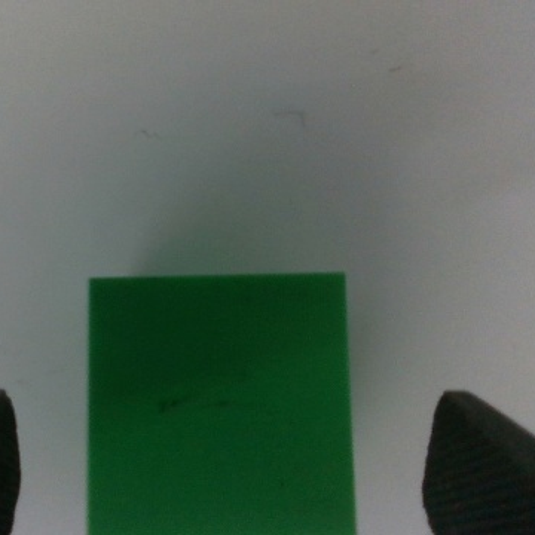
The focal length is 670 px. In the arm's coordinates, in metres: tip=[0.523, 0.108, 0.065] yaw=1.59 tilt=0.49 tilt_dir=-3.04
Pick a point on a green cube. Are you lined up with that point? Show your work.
Green cube: at (220, 401)
Where the gripper would land: (221, 437)
Error right in the picture ~ 0.000 m
Error up in the picture ~ 0.007 m
Picture right, in the arm's axes = (cos(yaw), sin(yaw)) = (cos(1.59), sin(1.59)) = (-0.019, 1.000)
Picture up, in the arm's axes = (-sin(yaw), cos(yaw)) = (-1.000, -0.019)
Move = error right * picture right + error up * picture up = 0.000 * (-0.019, 1.000) + 0.007 * (-1.000, -0.019) = (-0.007, 0.000) m
Goal = tip + move = (0.523, 0.108) + (-0.007, 0.000) = (0.516, 0.108) m
Length of the move = sqrt((-0.007)**2 + 0.000**2) = 0.007 m
Lined up (within 0.02 m)? 0.007 < 0.02, so yes
